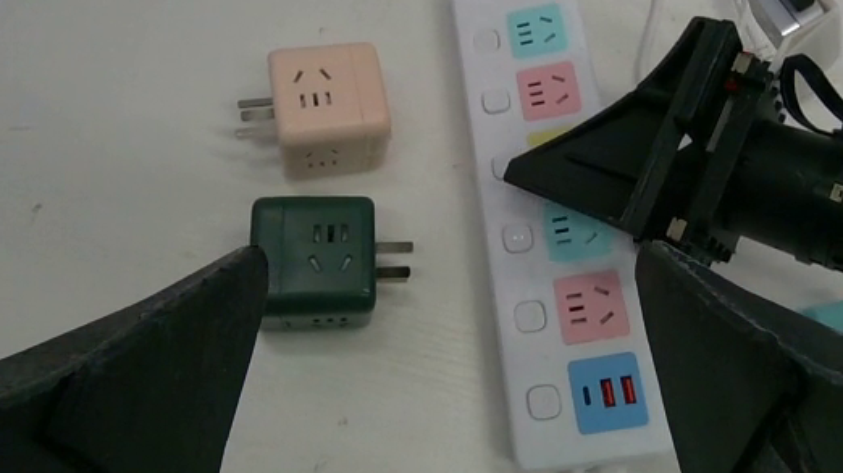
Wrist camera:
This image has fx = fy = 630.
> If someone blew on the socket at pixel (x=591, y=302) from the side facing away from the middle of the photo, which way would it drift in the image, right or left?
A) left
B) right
A
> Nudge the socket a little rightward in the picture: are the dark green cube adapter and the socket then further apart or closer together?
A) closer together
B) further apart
B
